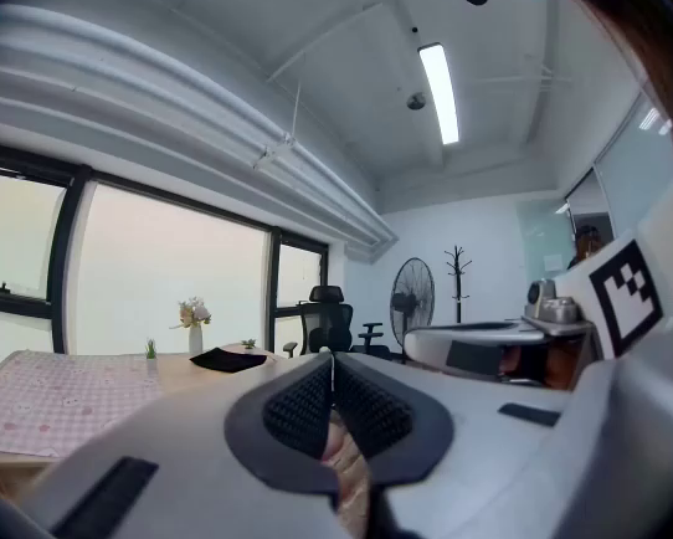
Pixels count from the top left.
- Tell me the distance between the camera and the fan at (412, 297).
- 1.61m
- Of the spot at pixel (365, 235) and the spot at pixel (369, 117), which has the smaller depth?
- the spot at pixel (369, 117)
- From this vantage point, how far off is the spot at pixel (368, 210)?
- 2.06m
